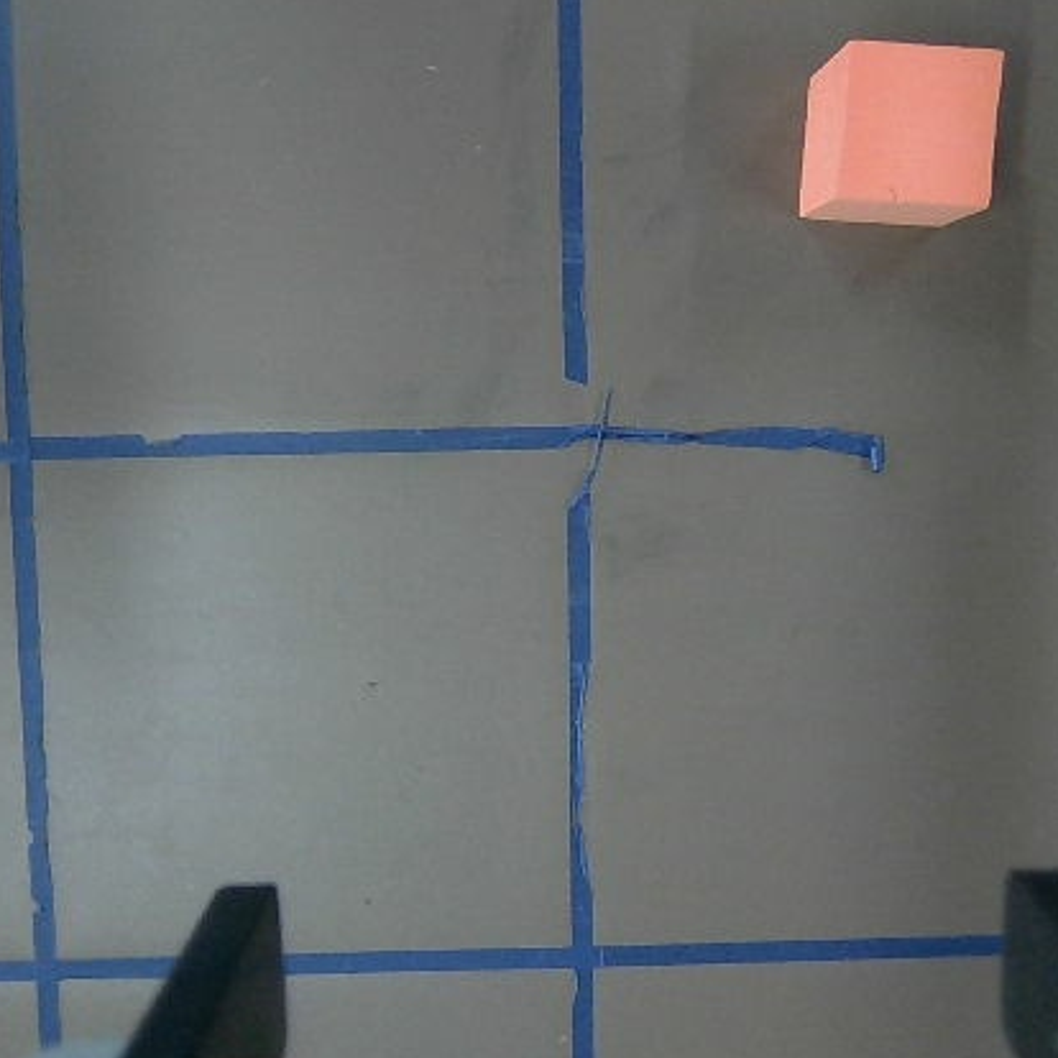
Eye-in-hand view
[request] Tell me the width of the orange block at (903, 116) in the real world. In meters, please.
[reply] 0.075m.
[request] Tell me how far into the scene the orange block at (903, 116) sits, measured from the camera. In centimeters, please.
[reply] 45.0cm.
